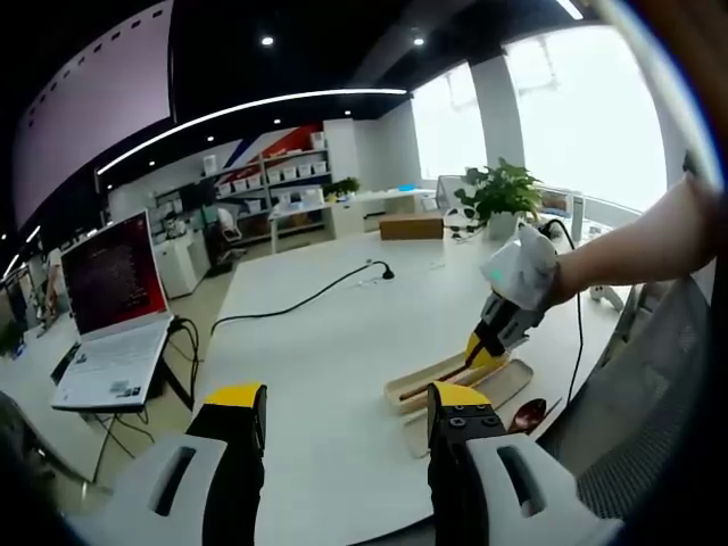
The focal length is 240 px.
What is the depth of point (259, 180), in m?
4.772
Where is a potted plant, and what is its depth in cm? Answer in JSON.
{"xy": [504, 193], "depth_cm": 87.2}
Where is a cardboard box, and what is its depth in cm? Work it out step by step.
Location: (395, 226)
Endpoints: (380, 226), (443, 226)
Size in the image = 443 - 380 = 63 px
Real size ≈ 29.5 cm
Depth = focal length × real size / size in the image = 240 × 29.5 / 63 = 112.4 cm
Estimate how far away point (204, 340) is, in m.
1.892
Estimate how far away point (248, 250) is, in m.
4.464
